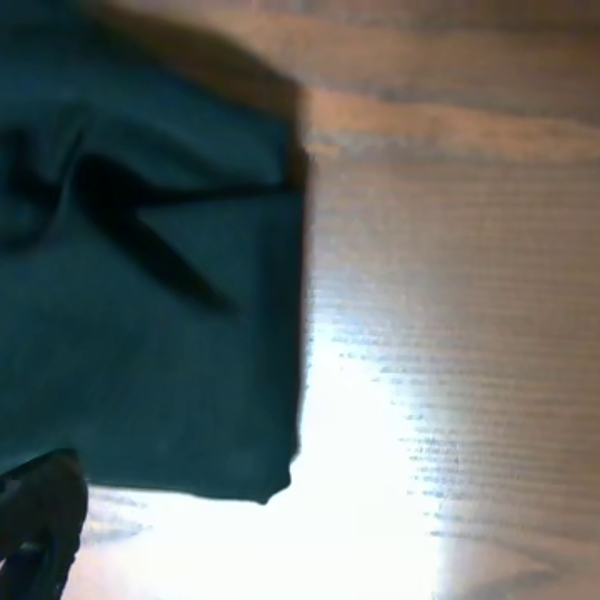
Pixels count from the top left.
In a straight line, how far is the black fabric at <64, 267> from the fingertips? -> 155 millimeters.
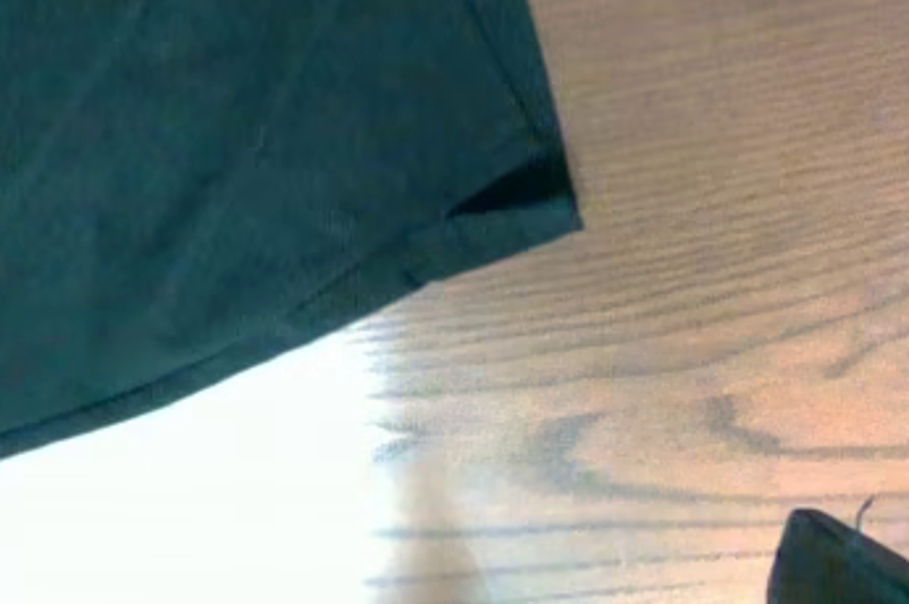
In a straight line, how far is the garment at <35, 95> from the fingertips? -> 246 millimeters.
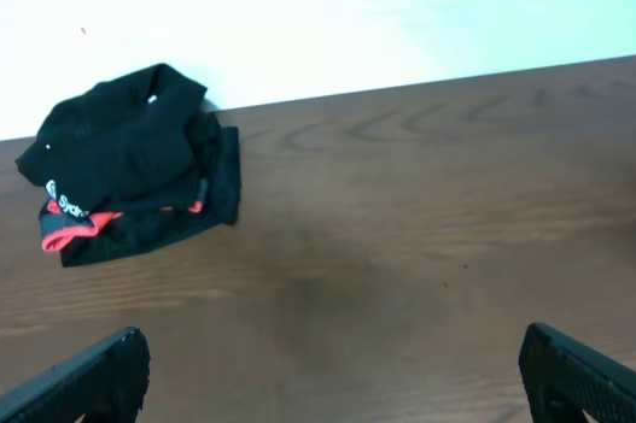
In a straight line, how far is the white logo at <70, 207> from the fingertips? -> 423 millimeters.
